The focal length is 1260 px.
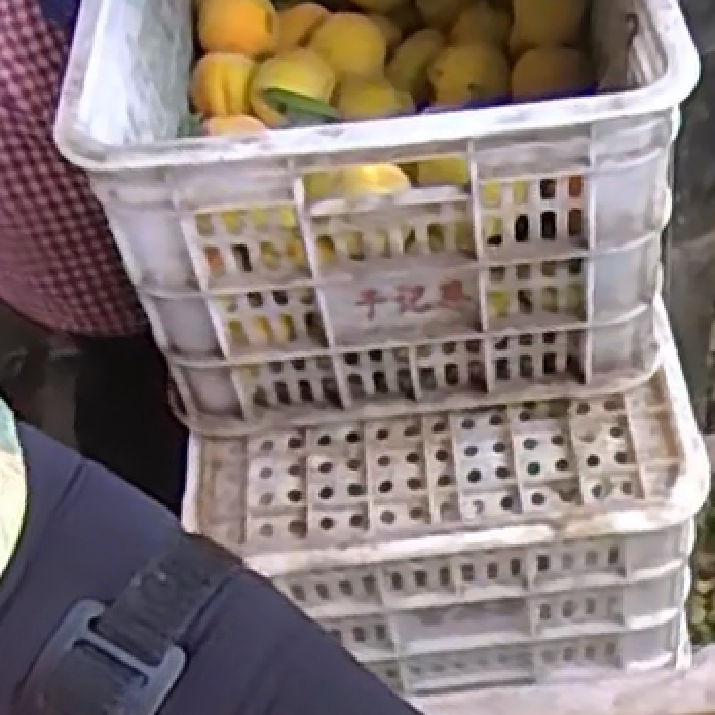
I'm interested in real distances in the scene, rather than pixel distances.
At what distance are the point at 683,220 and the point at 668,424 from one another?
0.477ft

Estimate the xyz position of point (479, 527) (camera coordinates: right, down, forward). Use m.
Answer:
(0.082, 0.112, 0.855)

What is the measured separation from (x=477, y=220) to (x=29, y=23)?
13.68 inches

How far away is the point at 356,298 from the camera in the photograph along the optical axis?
32.01 inches

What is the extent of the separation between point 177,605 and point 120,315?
68.3cm

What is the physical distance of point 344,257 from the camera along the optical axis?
2.574 ft

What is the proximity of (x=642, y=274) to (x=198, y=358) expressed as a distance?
29.9 cm

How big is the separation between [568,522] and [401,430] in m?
0.14

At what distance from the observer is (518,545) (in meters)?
0.86

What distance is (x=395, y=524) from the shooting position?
0.86 meters

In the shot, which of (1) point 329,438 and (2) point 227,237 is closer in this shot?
(2) point 227,237

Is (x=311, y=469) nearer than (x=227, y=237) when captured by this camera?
No

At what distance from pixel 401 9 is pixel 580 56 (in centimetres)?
21.0

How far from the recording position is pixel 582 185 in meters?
0.74

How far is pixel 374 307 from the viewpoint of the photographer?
2.697 feet

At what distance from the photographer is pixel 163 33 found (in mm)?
899

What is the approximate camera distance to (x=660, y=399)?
90.1 centimetres

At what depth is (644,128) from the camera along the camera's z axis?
702mm

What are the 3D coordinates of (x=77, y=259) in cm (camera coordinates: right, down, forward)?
(-21.6, -7.7, 98.8)

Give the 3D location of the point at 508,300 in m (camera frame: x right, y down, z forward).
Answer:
(0.100, -0.038, 0.832)

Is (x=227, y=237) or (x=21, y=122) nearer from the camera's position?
(x=227, y=237)
